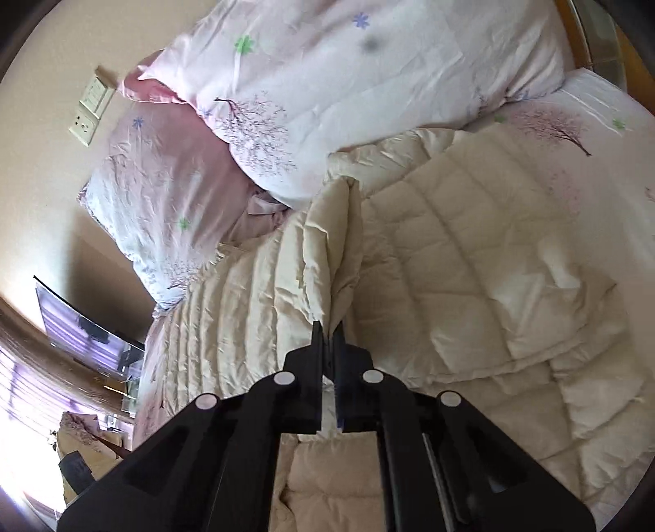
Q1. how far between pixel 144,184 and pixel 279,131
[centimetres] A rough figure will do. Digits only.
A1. 26

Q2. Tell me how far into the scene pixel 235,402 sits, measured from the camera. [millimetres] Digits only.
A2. 69

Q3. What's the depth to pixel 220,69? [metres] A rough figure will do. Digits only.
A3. 0.19

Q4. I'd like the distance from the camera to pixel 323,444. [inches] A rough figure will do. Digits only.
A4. 5

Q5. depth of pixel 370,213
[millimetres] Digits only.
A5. 242

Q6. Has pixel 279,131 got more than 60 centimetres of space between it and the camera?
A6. No.

